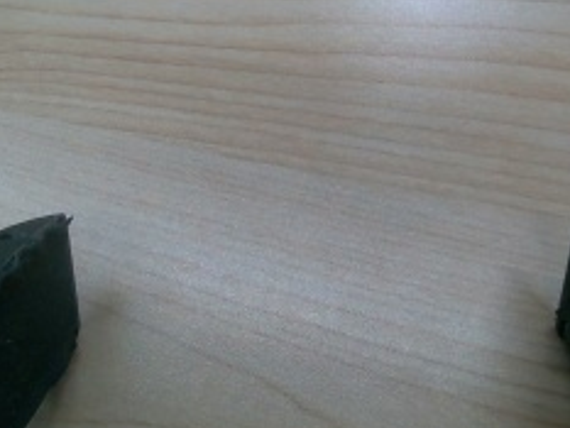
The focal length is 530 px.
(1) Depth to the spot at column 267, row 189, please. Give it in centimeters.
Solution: About 11.2 cm.
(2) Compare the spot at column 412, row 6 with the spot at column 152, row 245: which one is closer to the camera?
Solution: The spot at column 152, row 245.
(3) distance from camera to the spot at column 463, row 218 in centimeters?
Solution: About 11.0 cm.
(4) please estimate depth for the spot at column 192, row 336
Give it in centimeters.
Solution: About 9.9 cm.
